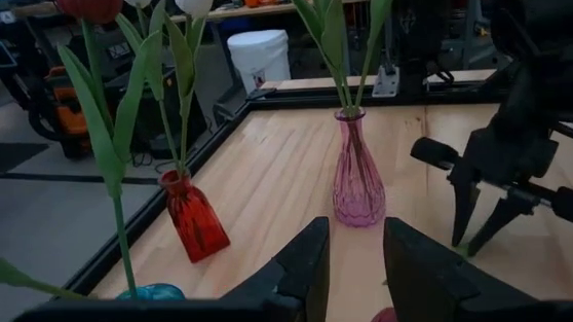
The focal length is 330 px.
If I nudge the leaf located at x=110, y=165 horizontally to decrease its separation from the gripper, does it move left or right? Right.
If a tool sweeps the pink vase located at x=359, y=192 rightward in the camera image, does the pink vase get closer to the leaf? No.
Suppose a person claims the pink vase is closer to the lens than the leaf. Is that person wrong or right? Wrong.
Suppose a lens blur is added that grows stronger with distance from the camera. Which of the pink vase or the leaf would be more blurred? The pink vase.
